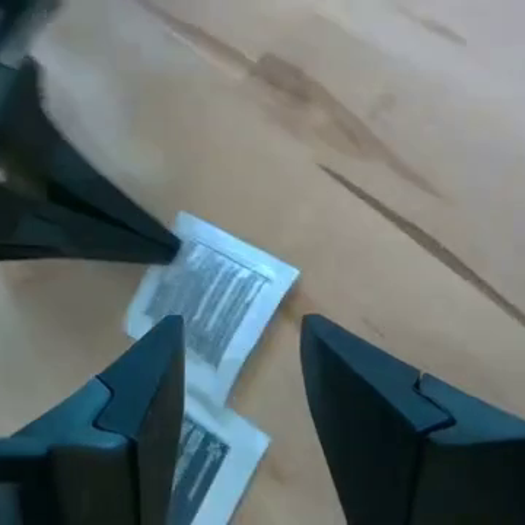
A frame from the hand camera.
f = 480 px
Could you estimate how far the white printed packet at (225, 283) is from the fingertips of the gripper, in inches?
About 2.2in.

